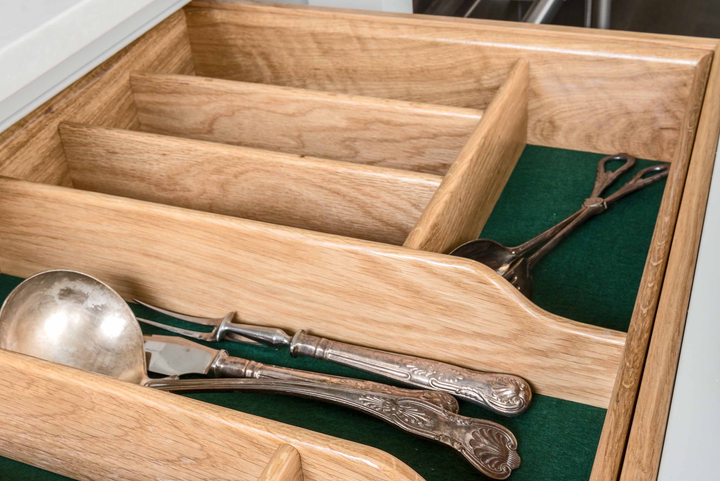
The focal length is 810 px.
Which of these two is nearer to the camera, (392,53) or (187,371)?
(187,371)

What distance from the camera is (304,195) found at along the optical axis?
807mm

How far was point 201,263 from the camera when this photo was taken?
730mm

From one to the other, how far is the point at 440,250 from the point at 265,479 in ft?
0.99

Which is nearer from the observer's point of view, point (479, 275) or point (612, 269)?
point (479, 275)

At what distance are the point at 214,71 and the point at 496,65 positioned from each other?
39 centimetres

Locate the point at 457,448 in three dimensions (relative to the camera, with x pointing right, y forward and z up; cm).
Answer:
(7, 61, -15)

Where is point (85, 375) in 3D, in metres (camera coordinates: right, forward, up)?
(-0.20, 0.58, -0.10)

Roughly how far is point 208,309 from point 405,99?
0.40m

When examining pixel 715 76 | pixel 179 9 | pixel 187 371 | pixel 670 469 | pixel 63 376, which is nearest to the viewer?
pixel 670 469

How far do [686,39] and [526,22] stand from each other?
11.9 inches

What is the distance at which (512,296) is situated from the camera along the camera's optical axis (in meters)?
0.63

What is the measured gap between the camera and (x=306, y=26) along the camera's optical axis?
1.00 meters

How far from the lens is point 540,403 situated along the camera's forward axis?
0.66m

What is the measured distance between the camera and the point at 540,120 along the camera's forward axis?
3.14ft

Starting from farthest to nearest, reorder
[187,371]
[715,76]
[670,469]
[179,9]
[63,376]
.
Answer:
[179,9] → [715,76] → [187,371] → [63,376] → [670,469]

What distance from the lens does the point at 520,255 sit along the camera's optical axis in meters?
0.79

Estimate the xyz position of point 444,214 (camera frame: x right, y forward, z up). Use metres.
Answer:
(0.08, 0.72, 0.02)

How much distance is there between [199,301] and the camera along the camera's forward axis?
2.50ft

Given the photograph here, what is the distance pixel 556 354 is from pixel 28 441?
42 centimetres

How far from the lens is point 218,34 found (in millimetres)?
1058

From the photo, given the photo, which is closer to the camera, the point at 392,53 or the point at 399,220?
the point at 399,220

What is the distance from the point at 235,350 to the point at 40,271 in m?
0.24
